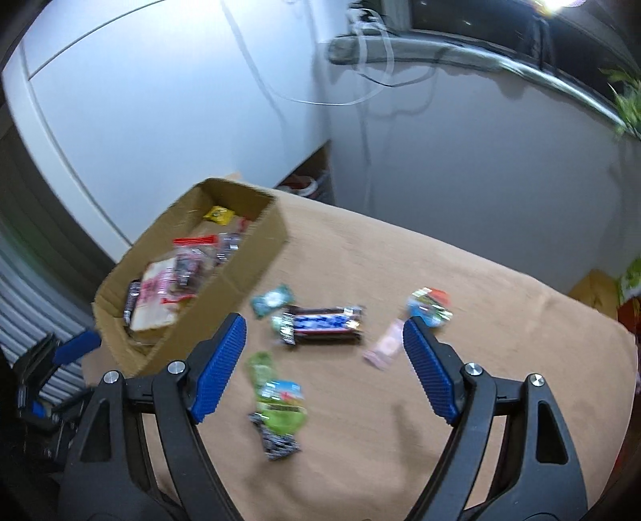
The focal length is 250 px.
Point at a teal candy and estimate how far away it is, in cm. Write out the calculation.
Location: (273, 299)
Opposite edges: (252, 310), (291, 292)
Span in pixels = √((291 − 252)² + (310 − 292)²) = 43 px
Real span ≈ 4.7 cm
Distance = focal length × real span ÷ span in pixels = 250 × 4.7 ÷ 43 = 27.3 cm
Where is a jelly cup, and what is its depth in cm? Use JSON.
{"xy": [429, 307], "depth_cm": 21.1}
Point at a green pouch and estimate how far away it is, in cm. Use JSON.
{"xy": [281, 405], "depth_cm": 17.7}
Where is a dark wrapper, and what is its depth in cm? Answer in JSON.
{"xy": [277, 441], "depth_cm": 16.2}
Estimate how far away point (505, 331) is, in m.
0.193
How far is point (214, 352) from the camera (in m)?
0.080
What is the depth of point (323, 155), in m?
0.778
